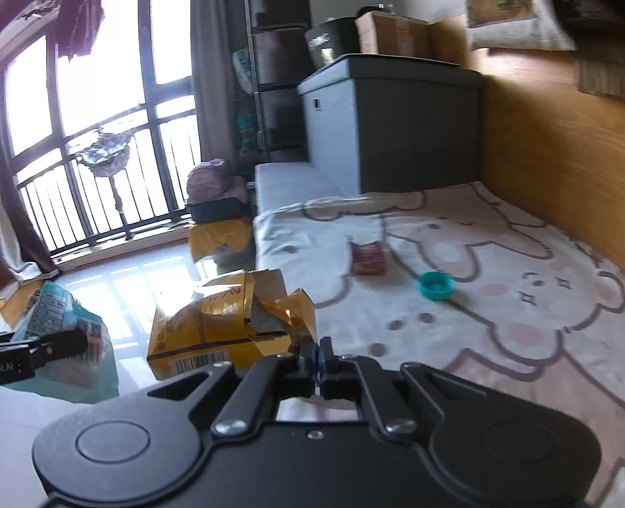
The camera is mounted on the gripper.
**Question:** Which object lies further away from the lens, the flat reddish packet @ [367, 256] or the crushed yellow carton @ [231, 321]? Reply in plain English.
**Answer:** It would be the flat reddish packet.

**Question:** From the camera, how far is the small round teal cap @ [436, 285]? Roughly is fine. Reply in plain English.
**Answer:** Close to 392 mm.

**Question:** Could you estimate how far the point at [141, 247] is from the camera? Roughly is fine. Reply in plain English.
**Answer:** 1965 mm from the camera.

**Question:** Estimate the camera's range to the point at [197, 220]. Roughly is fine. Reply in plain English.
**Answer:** Maybe 1455 mm.

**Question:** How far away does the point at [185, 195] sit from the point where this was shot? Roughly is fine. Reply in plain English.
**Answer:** It's 1972 mm away.

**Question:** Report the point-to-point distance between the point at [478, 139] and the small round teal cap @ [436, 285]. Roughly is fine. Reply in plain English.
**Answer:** 522 mm or so.

